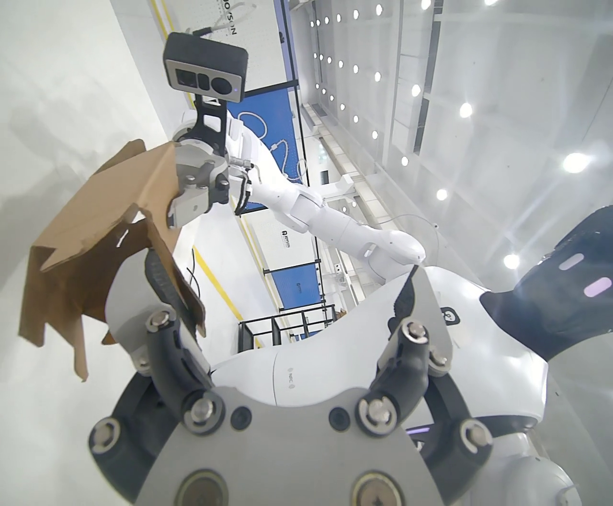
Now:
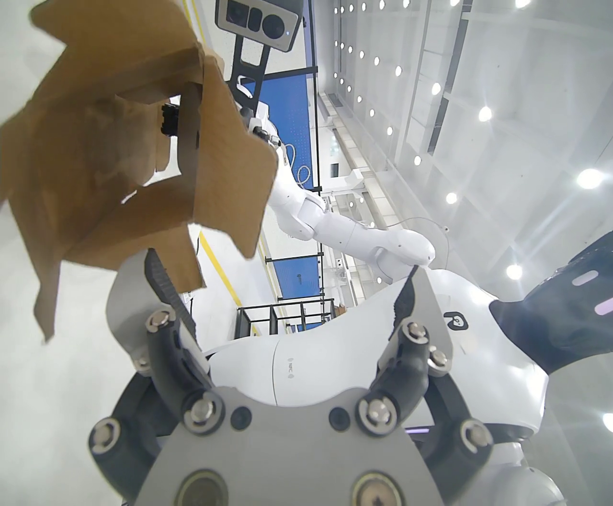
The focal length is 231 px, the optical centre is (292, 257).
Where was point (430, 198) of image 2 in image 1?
[421, 196]
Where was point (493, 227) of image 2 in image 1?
[485, 219]
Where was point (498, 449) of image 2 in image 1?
[503, 442]
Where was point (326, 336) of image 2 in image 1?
[326, 340]
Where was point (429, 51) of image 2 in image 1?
[405, 54]
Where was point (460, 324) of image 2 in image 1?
[452, 318]
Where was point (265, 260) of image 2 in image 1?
[263, 272]
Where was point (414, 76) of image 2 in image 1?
[394, 80]
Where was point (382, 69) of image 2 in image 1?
[362, 76]
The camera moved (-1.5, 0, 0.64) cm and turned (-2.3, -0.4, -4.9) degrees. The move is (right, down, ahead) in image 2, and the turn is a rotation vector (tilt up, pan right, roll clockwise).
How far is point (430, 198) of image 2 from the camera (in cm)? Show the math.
In image 1: (421, 196)
Lens distortion: small
Corrected for the turn = (421, 196) rotated by (2.3, 0.4, 4.9) degrees = (430, 197)
Parallax in y = 197 − 198 = -1 px, too small to triangulate
Estimated depth ≈ 465.8 cm
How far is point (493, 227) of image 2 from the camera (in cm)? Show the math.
In image 1: (485, 219)
Lens distortion: too large to triangulate
Estimated depth ≈ 346.6 cm
